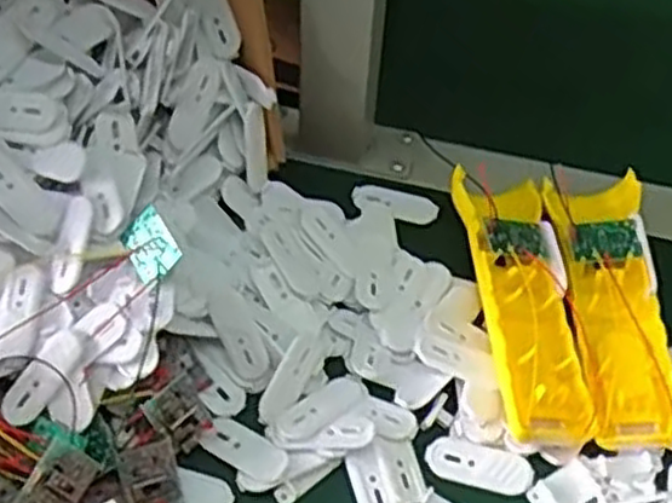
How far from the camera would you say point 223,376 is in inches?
17.06

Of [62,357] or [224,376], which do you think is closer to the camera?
[62,357]

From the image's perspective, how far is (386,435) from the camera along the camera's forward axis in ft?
1.368

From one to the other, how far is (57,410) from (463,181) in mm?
239

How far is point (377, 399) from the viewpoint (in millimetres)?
432

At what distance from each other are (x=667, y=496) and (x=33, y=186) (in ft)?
1.085

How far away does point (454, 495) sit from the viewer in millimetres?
418

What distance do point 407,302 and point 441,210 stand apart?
0.071 meters

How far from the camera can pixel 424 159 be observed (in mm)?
523

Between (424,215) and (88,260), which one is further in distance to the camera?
(424,215)

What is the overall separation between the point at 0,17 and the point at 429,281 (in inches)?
9.90

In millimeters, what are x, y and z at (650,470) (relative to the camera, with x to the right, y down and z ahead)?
(149, 104, 419)

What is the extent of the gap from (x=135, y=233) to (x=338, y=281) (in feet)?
0.363

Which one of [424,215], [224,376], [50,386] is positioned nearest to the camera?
[50,386]

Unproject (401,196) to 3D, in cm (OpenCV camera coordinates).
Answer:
(3.8, -3.2, 50.9)

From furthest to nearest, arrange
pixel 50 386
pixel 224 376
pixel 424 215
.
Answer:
1. pixel 424 215
2. pixel 224 376
3. pixel 50 386

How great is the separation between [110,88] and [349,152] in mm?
150

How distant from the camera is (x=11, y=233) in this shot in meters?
0.408

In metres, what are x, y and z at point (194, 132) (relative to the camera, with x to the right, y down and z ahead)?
(-0.074, -0.062, 0.455)

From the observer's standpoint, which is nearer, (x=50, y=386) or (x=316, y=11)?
(x=50, y=386)

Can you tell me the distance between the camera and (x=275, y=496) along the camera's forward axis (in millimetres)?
405

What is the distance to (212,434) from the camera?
16.44 inches

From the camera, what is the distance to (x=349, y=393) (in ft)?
1.422
